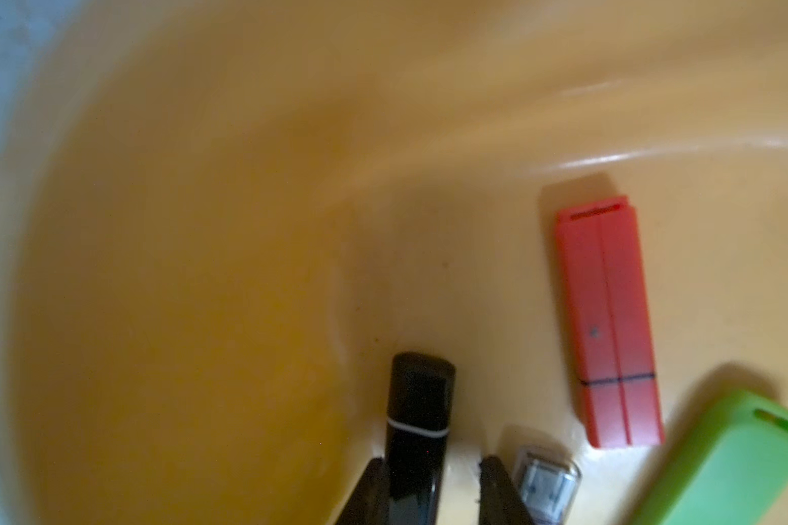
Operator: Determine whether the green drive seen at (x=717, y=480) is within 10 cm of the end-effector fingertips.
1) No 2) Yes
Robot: 2
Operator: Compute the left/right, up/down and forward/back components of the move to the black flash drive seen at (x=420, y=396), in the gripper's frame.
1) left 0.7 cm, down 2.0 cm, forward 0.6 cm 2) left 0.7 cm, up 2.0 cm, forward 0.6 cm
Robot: 2
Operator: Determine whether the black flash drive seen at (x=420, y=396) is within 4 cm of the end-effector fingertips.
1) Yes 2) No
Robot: 1
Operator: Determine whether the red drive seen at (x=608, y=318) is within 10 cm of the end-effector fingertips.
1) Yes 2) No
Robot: 1
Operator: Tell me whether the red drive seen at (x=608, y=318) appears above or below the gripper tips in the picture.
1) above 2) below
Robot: 1
